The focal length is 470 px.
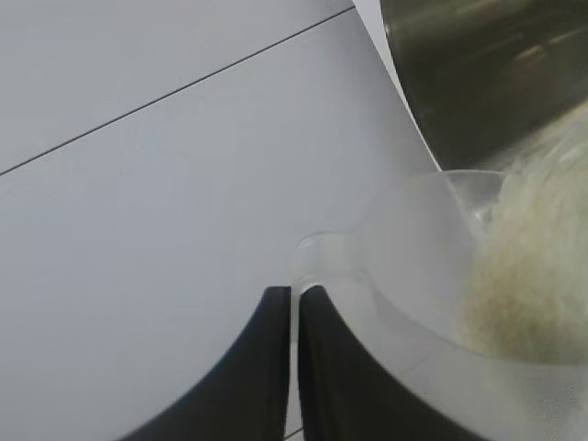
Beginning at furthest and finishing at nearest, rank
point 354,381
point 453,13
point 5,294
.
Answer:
point 5,294 > point 453,13 > point 354,381

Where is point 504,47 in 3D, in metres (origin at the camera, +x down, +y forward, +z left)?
(-0.079, 0.235, -0.101)

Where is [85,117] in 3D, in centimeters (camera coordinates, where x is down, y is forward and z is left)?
(-9.8, 51.3, 23.0)

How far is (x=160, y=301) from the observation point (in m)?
0.508

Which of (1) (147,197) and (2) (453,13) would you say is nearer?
(2) (453,13)

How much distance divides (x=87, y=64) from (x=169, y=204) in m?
0.174

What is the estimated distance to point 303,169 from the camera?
0.535 m

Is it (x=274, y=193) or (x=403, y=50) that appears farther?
(x=274, y=193)

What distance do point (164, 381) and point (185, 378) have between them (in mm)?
21

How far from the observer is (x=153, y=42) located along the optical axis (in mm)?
525

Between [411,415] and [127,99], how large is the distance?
0.519 meters

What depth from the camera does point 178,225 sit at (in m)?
0.514

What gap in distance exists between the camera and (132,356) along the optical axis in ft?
1.643

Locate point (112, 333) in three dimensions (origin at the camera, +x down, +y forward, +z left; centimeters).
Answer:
(13.2, 50.1, 19.7)

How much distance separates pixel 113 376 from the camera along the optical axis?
0.498 metres

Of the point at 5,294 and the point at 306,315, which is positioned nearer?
the point at 306,315

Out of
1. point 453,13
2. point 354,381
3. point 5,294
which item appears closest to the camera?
point 354,381

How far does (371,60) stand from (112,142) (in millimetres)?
304

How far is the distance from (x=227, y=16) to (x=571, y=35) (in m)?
0.398

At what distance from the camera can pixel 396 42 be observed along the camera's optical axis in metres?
0.237

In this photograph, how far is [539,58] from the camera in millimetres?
233

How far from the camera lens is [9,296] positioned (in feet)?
1.630

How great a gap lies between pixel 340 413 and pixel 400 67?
0.207 m
